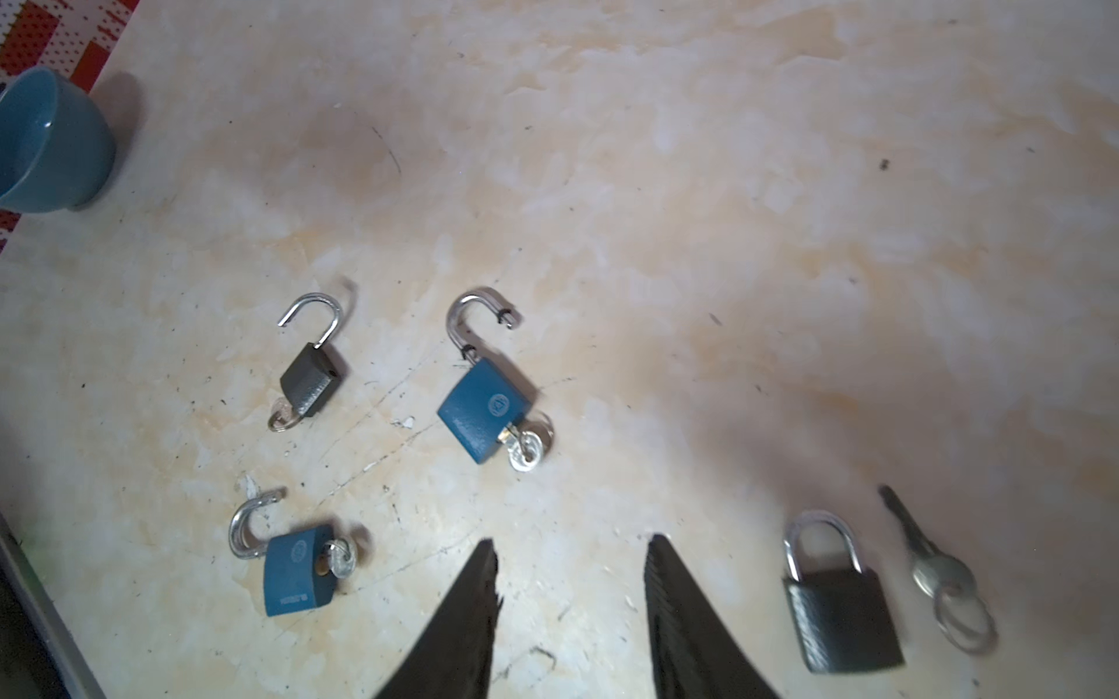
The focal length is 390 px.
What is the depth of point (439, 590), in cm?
19.7
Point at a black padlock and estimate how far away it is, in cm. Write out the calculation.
Location: (838, 610)
Edge pixels: (789, 607), (879, 581)
Span in the image = sqrt((879 - 789)^2 + (607 - 581)^2) = 94 px
Actual span: about 3.3 cm
Depth = focal length * actual span / span in the image = 390 * 3.3 / 94 = 13.7 cm
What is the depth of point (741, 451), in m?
0.170
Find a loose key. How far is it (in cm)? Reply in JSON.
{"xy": [933, 568], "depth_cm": 14.5}
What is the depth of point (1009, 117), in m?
0.163
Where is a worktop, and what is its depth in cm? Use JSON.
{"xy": [726, 211], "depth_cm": 18.9}
